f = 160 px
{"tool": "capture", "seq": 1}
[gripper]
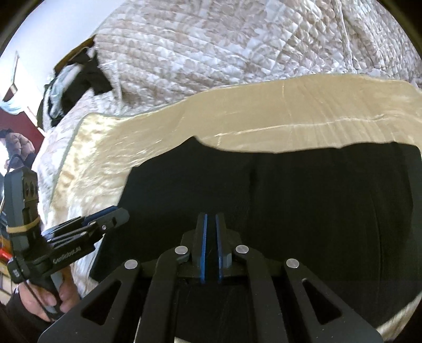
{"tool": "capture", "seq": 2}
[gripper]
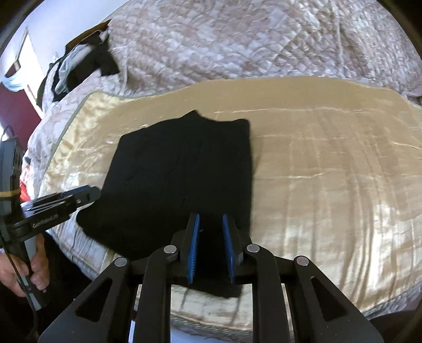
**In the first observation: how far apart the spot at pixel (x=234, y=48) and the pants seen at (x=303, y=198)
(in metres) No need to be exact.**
0.43 m

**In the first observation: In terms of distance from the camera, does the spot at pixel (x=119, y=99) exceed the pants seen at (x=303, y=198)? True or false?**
true

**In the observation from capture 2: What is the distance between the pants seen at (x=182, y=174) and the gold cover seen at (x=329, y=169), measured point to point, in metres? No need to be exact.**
0.17 m

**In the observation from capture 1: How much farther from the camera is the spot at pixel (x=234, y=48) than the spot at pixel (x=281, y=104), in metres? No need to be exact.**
0.10 m

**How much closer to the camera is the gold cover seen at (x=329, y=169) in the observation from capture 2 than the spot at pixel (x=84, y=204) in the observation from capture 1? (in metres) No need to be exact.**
0.13 m

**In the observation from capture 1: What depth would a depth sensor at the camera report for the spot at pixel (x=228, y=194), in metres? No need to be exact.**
0.16 m

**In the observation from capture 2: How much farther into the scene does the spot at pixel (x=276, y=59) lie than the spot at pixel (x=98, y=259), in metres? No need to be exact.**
0.22 m

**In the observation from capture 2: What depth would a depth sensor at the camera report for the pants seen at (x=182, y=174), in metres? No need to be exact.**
0.17 m

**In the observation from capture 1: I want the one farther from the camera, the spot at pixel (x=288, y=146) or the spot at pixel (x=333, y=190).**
the spot at pixel (x=288, y=146)

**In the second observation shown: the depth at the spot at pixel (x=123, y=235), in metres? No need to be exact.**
0.15 m

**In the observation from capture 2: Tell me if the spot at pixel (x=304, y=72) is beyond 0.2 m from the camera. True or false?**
true

